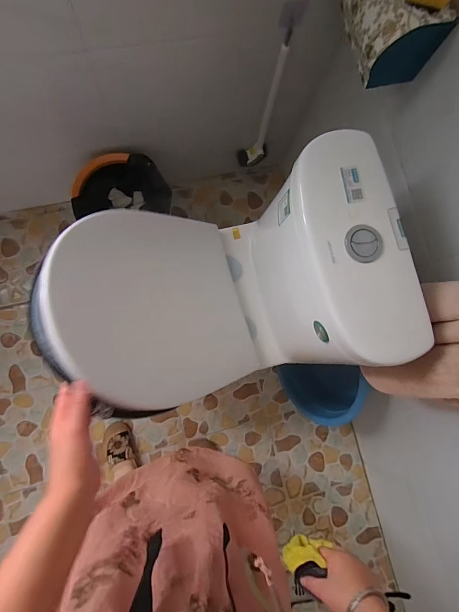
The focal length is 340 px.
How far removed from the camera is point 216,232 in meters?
0.800

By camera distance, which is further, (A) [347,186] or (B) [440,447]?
(B) [440,447]

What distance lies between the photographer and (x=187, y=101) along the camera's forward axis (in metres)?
1.186

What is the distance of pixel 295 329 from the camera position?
79.8cm

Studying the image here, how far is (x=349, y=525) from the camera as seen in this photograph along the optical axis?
1207 millimetres

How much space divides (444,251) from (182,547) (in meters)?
0.757

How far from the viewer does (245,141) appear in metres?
1.250

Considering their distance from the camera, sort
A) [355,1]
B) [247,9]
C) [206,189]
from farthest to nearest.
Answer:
[206,189] → [247,9] → [355,1]

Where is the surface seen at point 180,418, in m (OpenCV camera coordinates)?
(-0.175, 0.395, 1.182)

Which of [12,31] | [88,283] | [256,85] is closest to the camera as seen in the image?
[88,283]

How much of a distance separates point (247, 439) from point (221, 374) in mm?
666

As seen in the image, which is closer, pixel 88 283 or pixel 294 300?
pixel 88 283

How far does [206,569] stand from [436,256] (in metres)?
0.703

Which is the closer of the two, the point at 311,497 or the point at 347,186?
the point at 347,186

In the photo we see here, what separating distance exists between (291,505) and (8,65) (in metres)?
1.628

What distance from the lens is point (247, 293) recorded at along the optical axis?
83.1 centimetres

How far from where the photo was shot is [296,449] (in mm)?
1223

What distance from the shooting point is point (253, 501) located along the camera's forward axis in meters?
0.816

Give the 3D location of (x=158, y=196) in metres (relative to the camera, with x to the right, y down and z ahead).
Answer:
(-0.216, -0.334, 1.022)

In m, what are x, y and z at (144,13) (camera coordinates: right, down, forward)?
(-0.257, -0.880, 1.009)

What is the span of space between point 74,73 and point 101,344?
0.975 m

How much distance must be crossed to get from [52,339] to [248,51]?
1141 millimetres

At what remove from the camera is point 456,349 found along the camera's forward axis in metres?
0.510
